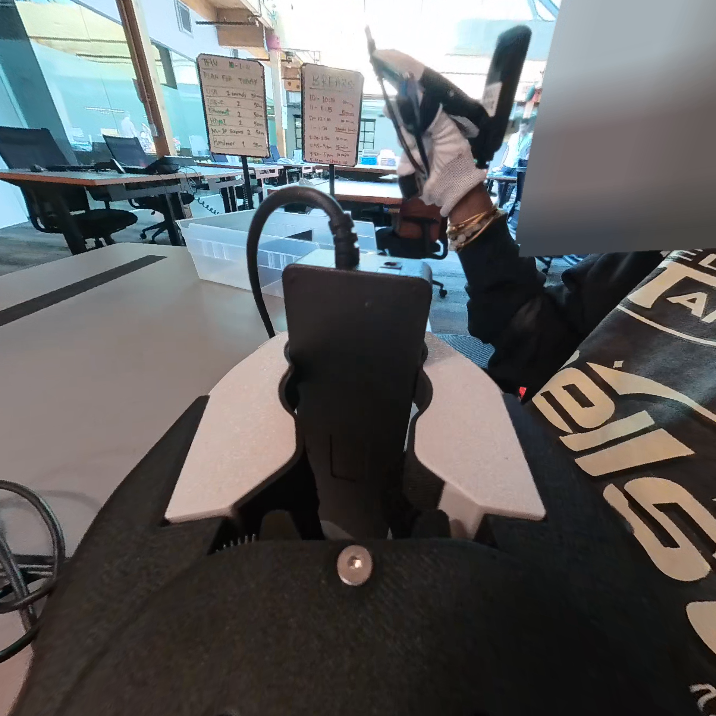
Give the depth of the spot at (321, 404) relative to the camera. Use centimeters. Return JSON.
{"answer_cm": 11.4}
By how much does the camera's distance to the spot at (371, 56) exceed its distance to the spot at (568, 478)? Use centimeters. Return JSON.
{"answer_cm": 25.1}
Tell me which of the spot at (207, 348) and the spot at (453, 252) is more distant from the lens. Return JSON.
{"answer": "spot at (453, 252)"}
Tell me the distance between the camera and the spot at (222, 180). Use centimeters. Return JSON.
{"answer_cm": 332.2}
